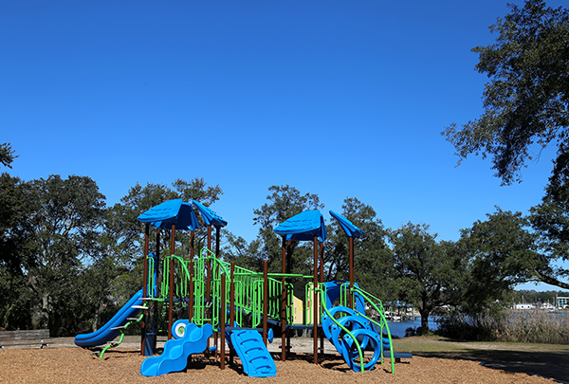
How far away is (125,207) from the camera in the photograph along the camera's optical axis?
24.8 meters

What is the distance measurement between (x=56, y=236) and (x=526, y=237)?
24313mm

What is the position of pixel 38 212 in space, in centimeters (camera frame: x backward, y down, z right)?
(-2741, 129, -1516)

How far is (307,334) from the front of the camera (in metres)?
26.7

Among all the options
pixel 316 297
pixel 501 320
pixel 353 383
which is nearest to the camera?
pixel 353 383

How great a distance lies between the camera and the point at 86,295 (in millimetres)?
24406

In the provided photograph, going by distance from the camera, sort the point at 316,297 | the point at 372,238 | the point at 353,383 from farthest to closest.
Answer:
the point at 372,238 > the point at 316,297 > the point at 353,383

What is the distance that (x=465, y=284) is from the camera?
940 inches

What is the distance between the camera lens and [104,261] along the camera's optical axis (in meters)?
25.1

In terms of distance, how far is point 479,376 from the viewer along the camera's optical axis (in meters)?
8.41

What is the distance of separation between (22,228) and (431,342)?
22824mm

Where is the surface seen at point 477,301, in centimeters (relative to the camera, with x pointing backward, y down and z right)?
(-2139, 524, 928)

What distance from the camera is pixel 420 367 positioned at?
32.0 ft

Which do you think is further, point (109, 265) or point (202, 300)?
point (109, 265)

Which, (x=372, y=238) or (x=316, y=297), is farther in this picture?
(x=372, y=238)

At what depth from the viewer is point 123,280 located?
22000 millimetres

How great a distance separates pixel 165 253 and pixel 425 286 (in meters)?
15.7

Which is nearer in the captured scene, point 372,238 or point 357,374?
point 357,374

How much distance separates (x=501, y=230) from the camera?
66.7ft

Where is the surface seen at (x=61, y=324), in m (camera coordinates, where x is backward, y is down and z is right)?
(-26.94, 8.04, -13.52)

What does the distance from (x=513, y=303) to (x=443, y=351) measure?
1160 centimetres

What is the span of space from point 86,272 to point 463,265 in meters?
21.1

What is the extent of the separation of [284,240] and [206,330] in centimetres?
283
